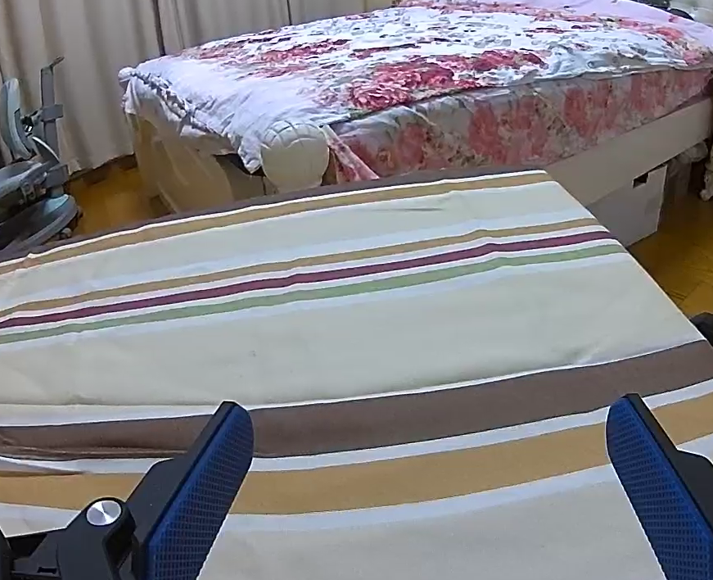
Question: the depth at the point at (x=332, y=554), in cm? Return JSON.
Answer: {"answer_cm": 18}

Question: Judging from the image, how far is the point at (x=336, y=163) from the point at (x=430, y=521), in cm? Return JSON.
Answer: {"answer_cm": 56}

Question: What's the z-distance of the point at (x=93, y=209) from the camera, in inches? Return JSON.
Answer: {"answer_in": 91}

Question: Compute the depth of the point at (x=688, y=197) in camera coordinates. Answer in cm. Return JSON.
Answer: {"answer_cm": 157}

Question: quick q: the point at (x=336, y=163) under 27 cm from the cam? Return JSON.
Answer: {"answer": false}

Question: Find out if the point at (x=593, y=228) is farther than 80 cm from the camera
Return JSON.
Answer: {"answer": false}

